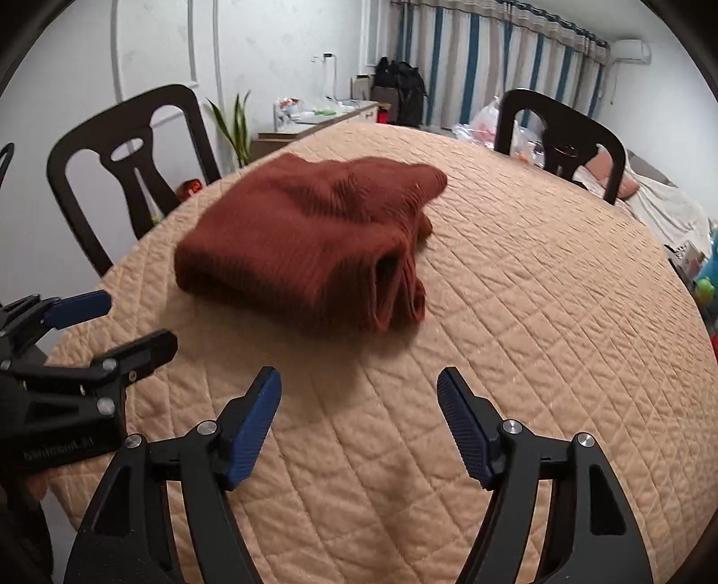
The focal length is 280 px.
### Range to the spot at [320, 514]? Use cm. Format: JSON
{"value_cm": 10}

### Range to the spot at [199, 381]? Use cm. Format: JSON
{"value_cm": 14}

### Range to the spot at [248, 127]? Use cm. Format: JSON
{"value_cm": 142}

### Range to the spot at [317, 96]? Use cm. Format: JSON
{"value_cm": 194}

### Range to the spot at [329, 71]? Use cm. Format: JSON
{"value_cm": 189}

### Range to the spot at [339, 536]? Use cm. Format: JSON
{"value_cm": 9}

